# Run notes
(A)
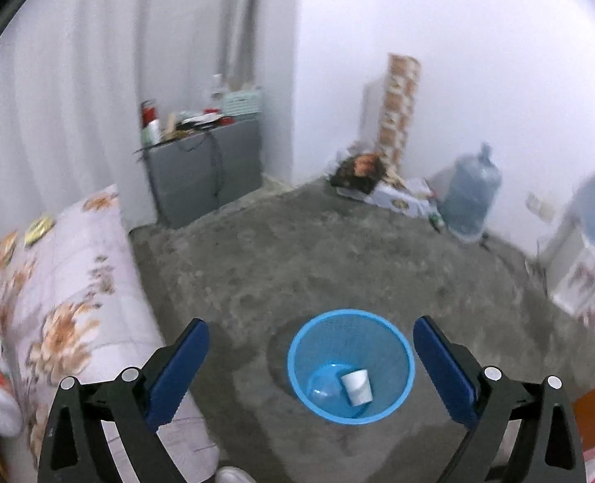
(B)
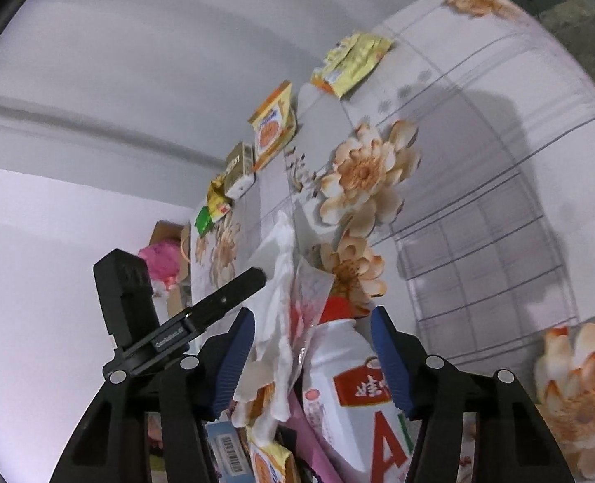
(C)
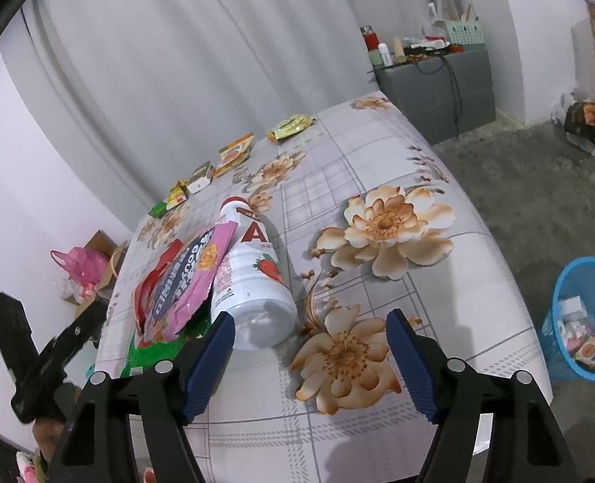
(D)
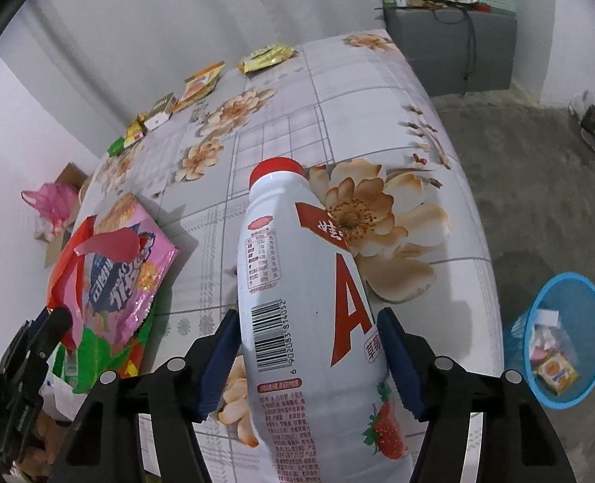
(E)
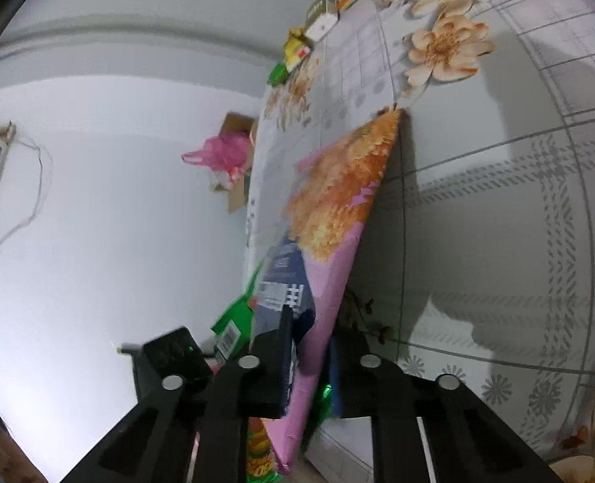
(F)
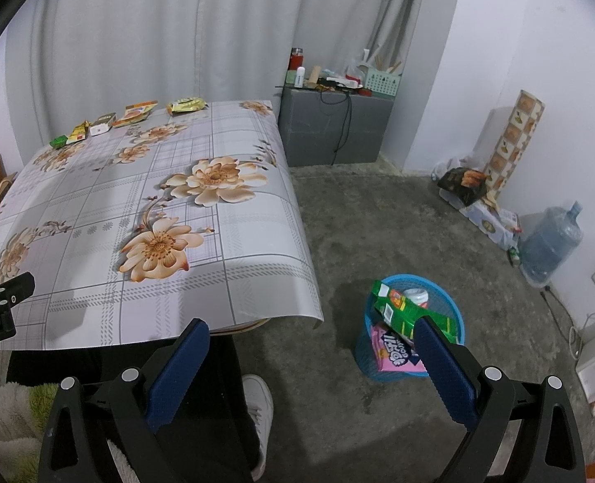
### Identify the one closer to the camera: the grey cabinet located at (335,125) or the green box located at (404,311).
the green box

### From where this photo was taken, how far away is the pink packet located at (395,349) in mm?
about 385 mm

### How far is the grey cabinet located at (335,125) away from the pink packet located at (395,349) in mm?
about 1022 mm

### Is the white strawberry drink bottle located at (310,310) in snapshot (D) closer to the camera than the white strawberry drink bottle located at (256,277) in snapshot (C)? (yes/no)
yes

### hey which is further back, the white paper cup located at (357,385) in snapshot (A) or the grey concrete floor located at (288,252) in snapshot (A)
the grey concrete floor

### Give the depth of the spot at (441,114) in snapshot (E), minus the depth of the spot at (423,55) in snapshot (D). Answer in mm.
-520 mm

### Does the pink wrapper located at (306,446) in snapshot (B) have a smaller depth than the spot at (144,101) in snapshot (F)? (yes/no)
yes

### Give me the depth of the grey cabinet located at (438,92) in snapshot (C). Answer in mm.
about 768 mm

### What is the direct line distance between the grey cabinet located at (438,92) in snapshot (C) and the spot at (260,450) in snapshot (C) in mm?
about 1147 mm

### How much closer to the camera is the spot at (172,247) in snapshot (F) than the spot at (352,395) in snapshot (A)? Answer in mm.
256 mm

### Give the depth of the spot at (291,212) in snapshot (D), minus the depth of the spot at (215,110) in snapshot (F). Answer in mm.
-365 mm

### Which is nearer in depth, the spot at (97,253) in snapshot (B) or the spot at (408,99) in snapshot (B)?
the spot at (408,99) in snapshot (B)

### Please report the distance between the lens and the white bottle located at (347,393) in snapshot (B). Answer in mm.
about 121 mm

